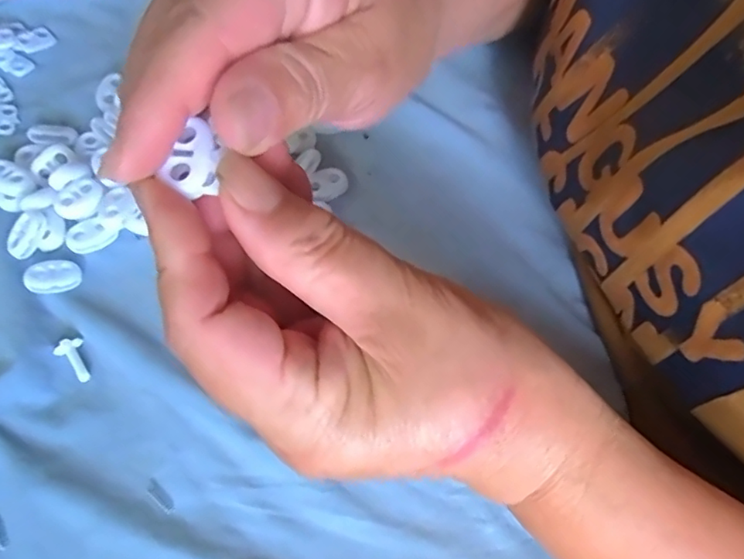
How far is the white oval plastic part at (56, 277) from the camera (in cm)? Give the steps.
Edges: (22, 278), (82, 275)
Real size ≈ 2.6 cm
Apparent size = √((82 − 22)² + (278 − 275)²) = 60 px
Focal length ≈ 560 px
Depth = focal length × real size / apparent size = 560 × 2.6 / 60 = 24.3 cm
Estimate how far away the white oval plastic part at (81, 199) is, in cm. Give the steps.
Edges: (54, 199), (101, 199)
Real size ≈ 2.1 cm
Apparent size = 101 − 54 = 47 px
Depth = focal length × real size / apparent size = 560 × 2.1 / 47 = 25.0 cm
